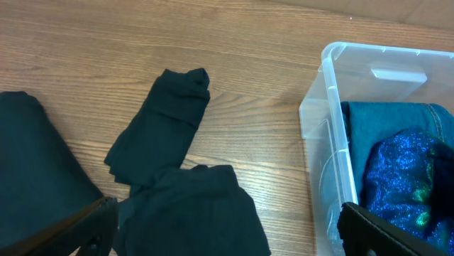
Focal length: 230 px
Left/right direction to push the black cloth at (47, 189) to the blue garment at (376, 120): right.
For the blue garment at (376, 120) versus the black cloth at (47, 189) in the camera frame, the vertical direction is up.
